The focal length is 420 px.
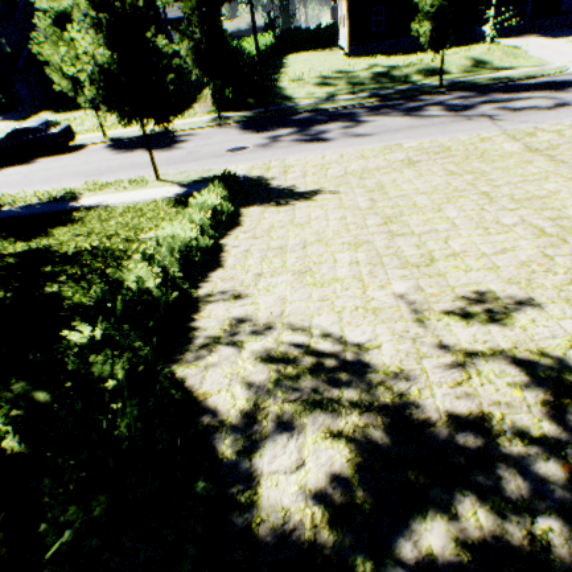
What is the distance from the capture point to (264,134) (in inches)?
806

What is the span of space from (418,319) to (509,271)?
6.04ft

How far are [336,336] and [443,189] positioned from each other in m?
6.86

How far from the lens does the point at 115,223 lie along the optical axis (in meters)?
11.5

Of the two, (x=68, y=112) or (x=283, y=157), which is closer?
(x=283, y=157)

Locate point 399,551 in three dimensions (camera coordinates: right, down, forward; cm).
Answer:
(77, 181, 277)

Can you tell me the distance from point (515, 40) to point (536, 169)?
27871mm

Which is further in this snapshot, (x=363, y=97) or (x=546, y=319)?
(x=363, y=97)

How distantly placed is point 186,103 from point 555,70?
22.7 metres

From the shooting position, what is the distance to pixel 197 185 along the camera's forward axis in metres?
14.3

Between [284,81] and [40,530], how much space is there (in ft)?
111

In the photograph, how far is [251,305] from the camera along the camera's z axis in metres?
6.06

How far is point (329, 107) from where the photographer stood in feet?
77.3

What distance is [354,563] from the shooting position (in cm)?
273

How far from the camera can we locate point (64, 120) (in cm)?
3307

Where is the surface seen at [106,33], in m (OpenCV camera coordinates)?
(-5.02, -6.97, 12.23)

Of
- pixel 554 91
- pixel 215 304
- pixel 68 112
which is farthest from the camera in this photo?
pixel 68 112

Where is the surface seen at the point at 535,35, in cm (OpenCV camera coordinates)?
(1800, -1799, 3289)

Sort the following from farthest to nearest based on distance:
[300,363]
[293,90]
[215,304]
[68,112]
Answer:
[68,112], [293,90], [215,304], [300,363]

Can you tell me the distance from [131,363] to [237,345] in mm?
1485

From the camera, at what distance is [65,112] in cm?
3530

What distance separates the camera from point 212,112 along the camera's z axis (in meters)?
28.2

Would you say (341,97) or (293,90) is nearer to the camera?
(341,97)
